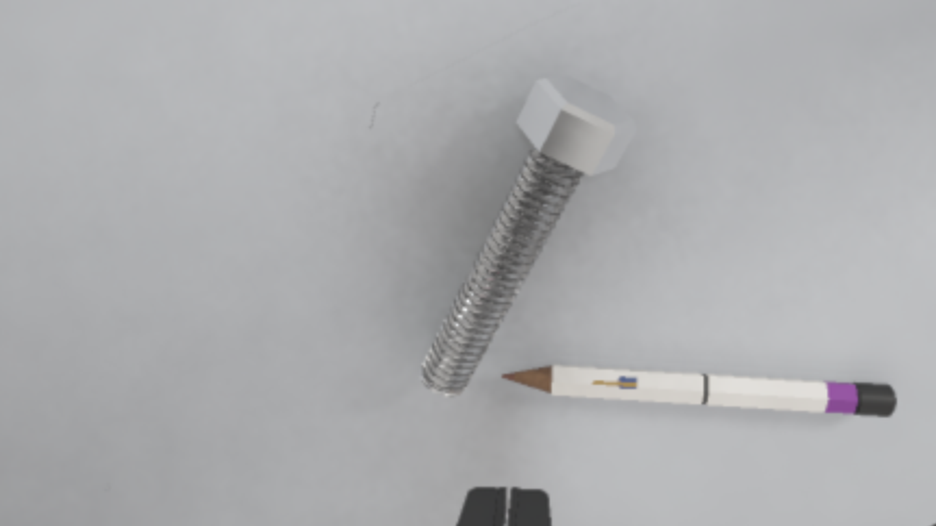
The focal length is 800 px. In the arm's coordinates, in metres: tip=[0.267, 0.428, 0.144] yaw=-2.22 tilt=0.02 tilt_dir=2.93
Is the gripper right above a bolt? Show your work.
Bolt: at (528, 216)
Going straight down, the gripper lands at: (535, 232)
Error right in the image ≈ -0.001 m
Error up in the image ≈ 0.016 m
Image right, in the arm's axes = (cos(yaw), sin(yaw)) = (cos(-2.22), sin(-2.22)) = (-0.605, -0.797)
Image up, in the arm's axes = (-sin(yaw), cos(yaw)) = (0.797, -0.605)
Move = error right × image right + error up × image up = -0.001 × (-0.605, -0.797) + 0.016 × (0.797, -0.605) = (0.013, -0.009) m
Goal = tip + move = (0.267, 0.428) + (0.013, -0.009) = (0.280, 0.419) m
Length of the move = √(0.013² + (-0.009)²) = 0.016 m
Lined up (within 0.02 m)? 0.016 < 0.02, so yes
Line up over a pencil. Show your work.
Pencil: at (711, 390)
Going straight down, the gripper lands at: (535, 232)
Error right in the image ≈ 0.056 m
Error up in the image ≈ -0.049 m
Image right, in the arm's axes = (cos(yaw), sin(yaw)) = (cos(-2.22), sin(-2.22)) = (-0.605, -0.797)
Image up, in the arm's axes = (-sin(yaw), cos(yaw)) = (0.797, -0.605)
Move = error right × image right + error up × image up = 0.056 × (-0.605, -0.797) + (-0.049) × (0.797, -0.605) = (-0.073, -0.015) m
Goal = tip + move = (0.267, 0.428) + (-0.073, -0.015) = (0.194, 0.413) m
Length of the move = √((-0.073)² + (-0.015)²) = 0.075 m
Lined up to begin with (within 0.02 m)? 0.075 ≥ 0.02, so no
